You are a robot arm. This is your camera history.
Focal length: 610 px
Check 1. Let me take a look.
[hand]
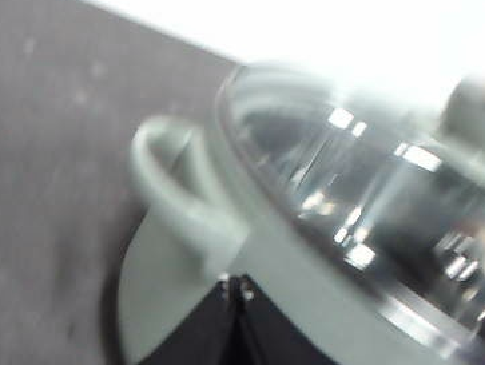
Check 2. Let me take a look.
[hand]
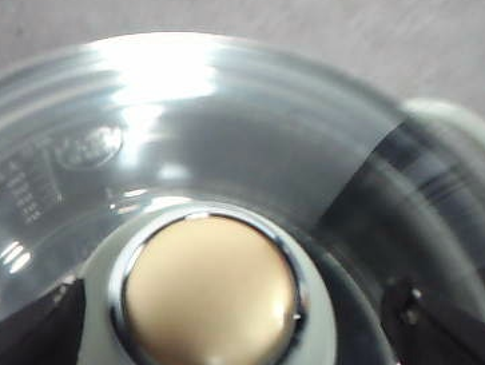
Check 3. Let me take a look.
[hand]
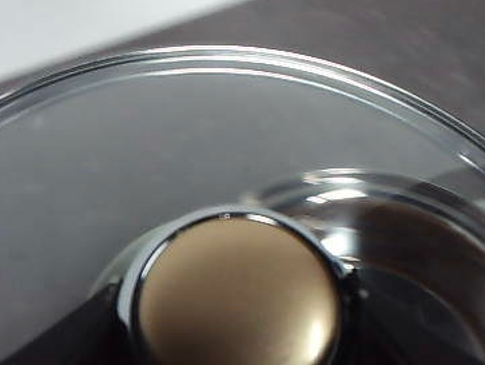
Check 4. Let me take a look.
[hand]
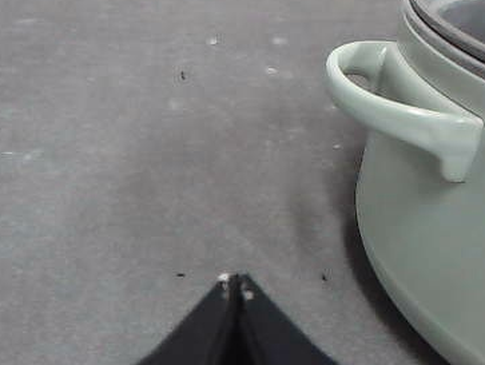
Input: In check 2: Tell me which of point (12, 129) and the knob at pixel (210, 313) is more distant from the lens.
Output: Point (12, 129)
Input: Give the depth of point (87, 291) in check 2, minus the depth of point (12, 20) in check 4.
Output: -18.0 in
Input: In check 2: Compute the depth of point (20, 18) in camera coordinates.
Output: 16.0 in
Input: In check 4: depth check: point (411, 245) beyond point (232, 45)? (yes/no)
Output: No
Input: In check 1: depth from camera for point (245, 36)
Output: 31.1 in
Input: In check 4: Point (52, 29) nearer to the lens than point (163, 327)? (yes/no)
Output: No
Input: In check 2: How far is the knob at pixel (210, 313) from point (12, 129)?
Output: 4.8 in
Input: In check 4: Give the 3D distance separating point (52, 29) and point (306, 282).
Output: 16.0 in
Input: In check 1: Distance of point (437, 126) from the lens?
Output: 11.1 in
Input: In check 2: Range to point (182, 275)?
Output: 5.6 in
